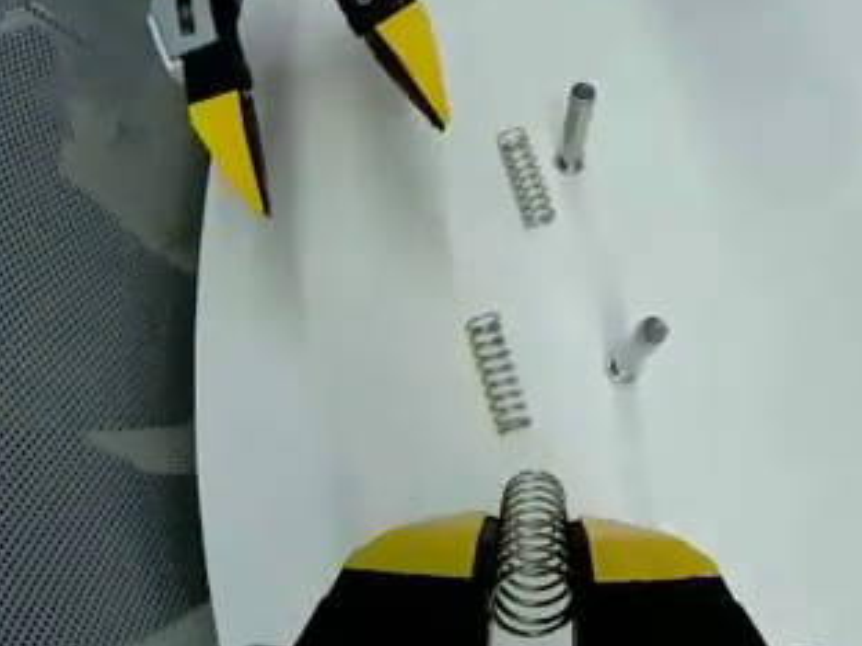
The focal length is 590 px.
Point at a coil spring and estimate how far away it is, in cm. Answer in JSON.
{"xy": [501, 379], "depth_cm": 25.8}
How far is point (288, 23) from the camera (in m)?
0.342
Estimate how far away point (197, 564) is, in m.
0.239
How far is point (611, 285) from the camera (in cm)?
27.9
